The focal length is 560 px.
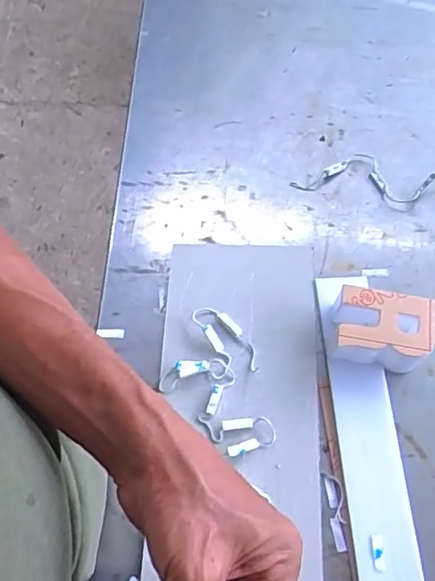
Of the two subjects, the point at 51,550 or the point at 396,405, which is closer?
the point at 51,550

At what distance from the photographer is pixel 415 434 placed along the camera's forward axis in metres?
0.473

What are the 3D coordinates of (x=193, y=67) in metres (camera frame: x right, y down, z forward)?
(-0.027, -0.260, 0.659)

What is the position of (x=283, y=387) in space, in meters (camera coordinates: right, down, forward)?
(0.058, 0.085, 0.488)

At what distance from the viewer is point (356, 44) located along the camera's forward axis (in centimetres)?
66.7

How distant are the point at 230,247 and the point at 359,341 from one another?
16.5cm

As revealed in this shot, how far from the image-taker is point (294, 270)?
0.540 metres

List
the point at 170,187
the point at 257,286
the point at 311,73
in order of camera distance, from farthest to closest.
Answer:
1. the point at 311,73
2. the point at 170,187
3. the point at 257,286

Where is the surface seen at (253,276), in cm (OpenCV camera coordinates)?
(3.5, -1.4, 53.8)

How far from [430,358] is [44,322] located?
34.3cm

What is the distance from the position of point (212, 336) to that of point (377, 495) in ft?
0.627

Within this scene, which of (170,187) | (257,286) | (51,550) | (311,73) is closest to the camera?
(51,550)

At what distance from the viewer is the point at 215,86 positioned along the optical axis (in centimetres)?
64.5

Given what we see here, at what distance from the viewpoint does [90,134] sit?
156.1 centimetres

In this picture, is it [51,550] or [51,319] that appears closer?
[51,550]

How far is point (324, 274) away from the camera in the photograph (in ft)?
1.779

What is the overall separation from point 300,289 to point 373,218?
0.113 m

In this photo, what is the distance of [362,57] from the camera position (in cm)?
65.7

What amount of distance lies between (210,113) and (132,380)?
41.7 centimetres

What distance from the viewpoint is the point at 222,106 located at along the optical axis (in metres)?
0.632

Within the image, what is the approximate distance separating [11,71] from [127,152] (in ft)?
4.198

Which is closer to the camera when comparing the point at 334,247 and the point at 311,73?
the point at 334,247

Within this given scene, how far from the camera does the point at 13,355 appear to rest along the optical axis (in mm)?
310
